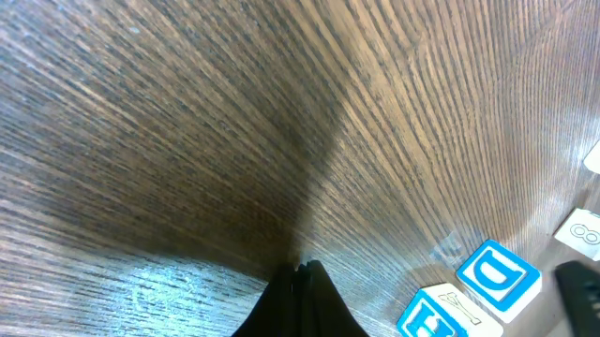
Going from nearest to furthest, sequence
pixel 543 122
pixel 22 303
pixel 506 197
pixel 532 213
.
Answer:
pixel 22 303 → pixel 543 122 → pixel 506 197 → pixel 532 213

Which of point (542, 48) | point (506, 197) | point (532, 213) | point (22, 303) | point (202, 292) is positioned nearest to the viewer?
point (22, 303)

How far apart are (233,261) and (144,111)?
4.7 centimetres

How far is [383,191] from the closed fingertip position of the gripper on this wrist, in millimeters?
40

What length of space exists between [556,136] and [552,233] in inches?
5.61

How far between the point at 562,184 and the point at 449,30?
0.185m

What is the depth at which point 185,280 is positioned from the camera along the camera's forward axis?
79 millimetres

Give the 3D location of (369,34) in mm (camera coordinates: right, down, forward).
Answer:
(16, -31, 70)

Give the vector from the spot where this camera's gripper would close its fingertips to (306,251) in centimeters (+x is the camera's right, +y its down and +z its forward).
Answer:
(0.2, -0.7, 0.2)

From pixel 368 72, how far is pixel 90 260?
0.076 meters

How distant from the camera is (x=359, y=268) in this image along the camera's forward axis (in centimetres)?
12.0

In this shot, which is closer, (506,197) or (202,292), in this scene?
(202,292)

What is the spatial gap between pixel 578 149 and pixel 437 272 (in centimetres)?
11.9

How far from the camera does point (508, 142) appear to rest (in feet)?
0.433

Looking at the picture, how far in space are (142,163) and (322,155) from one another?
4.3 centimetres

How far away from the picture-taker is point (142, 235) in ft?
0.218

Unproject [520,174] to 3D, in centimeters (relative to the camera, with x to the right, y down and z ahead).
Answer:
(11.3, 0.3, 15.6)

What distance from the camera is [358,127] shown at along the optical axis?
0.271 feet

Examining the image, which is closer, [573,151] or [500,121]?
[500,121]

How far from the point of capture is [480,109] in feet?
0.356

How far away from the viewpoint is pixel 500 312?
0.158 m

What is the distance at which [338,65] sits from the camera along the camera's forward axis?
7.0cm

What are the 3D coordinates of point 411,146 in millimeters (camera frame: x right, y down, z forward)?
(35, -7, 98)

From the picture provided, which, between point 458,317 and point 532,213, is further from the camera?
point 532,213

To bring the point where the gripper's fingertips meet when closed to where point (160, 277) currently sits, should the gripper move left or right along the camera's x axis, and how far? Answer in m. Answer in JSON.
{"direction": "left", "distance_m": 0.034}

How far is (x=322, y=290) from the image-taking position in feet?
0.236

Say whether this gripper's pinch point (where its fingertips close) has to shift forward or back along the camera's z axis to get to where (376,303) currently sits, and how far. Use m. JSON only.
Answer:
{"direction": "forward", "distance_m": 0.048}
